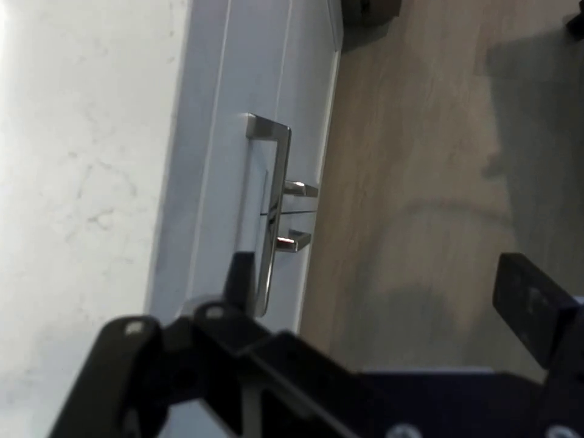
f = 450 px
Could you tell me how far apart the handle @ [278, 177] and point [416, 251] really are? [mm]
831 millimeters.
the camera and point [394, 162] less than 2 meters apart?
Yes.
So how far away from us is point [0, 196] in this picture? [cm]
16.7 centimeters.
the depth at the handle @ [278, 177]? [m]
0.319 meters.
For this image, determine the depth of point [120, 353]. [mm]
98 millimeters.
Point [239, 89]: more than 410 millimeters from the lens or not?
No.
